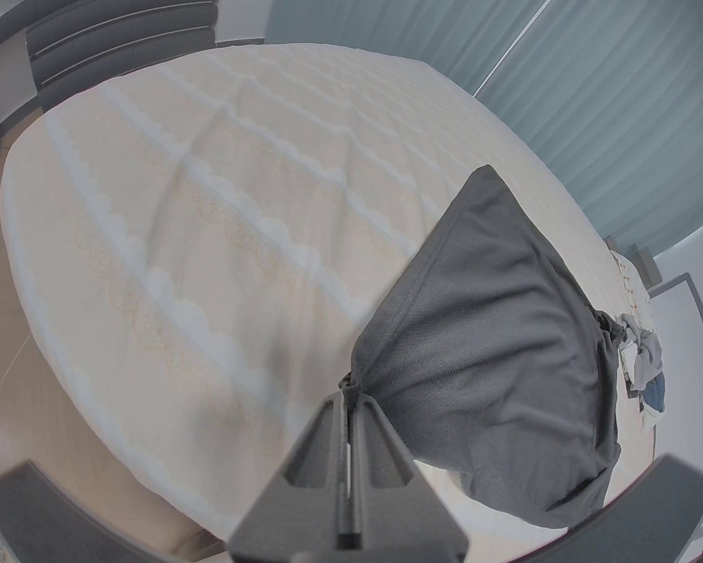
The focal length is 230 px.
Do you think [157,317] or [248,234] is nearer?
[157,317]

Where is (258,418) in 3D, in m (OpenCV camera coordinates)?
(-0.046, 0.069, 0.100)

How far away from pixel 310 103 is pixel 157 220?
228 millimetres

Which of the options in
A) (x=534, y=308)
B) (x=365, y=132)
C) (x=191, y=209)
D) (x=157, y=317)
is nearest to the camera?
(x=157, y=317)

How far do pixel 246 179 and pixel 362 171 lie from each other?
0.109 metres

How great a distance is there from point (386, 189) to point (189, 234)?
170 mm

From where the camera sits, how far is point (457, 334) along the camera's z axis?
157 mm

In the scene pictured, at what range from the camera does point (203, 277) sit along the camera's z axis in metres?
0.115

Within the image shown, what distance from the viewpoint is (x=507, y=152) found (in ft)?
1.693

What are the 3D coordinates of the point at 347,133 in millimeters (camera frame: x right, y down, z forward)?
(-4, -165, 229)

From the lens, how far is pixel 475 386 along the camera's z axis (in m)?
0.145

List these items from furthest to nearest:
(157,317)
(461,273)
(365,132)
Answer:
(365,132), (461,273), (157,317)

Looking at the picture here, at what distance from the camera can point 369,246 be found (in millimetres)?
172

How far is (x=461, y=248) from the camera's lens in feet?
0.658

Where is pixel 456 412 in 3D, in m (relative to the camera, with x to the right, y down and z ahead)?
(0.071, 0.088, 0.134)

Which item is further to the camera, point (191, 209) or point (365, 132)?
point (365, 132)

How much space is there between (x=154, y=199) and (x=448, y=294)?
0.727ft

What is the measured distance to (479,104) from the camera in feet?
2.617

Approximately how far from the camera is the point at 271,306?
12.5 centimetres

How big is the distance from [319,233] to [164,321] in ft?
0.366

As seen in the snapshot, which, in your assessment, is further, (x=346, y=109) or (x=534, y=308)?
(x=346, y=109)

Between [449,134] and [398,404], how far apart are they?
446mm

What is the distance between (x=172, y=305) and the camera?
0.103 metres
